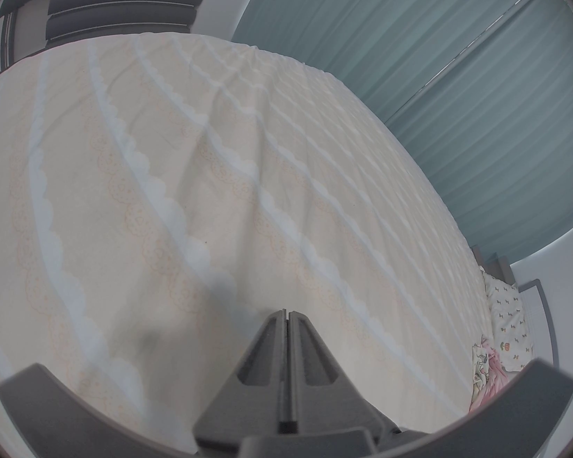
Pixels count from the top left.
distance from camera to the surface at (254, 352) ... 6.4 cm
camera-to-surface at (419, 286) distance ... 24.0 cm
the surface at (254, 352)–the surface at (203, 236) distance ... 7.7 cm
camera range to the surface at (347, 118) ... 43.2 cm
